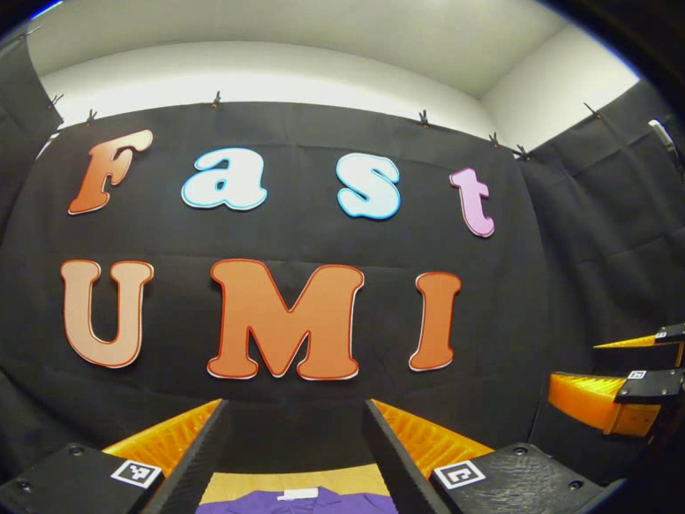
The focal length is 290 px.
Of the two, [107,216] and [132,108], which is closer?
[107,216]

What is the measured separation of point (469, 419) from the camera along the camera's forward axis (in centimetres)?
72.9

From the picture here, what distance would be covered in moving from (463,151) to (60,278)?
5.329ft

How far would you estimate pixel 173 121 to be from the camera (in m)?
0.81

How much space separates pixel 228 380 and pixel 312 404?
240 millimetres

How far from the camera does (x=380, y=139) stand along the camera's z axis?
3.220 ft

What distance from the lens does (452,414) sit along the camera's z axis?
0.74 metres

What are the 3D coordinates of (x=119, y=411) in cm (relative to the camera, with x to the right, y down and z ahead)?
(-62.2, 49.7, 49.9)

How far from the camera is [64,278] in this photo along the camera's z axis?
54.5cm

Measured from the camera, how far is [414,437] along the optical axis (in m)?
0.10

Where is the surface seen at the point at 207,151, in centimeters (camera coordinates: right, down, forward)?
(-43.2, -41.2, 80.3)

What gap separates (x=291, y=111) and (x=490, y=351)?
1.20 metres

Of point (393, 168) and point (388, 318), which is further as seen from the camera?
point (393, 168)

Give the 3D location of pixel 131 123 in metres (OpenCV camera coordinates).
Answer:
(-0.797, -0.643, 0.772)

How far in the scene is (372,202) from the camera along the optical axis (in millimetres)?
857

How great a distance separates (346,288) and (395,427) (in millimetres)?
636

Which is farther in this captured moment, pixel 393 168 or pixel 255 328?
pixel 393 168

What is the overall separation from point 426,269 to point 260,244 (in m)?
0.49

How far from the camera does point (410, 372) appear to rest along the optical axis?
0.74 metres

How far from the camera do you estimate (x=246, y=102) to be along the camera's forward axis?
91.0cm

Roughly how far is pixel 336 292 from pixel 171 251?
18.48 inches
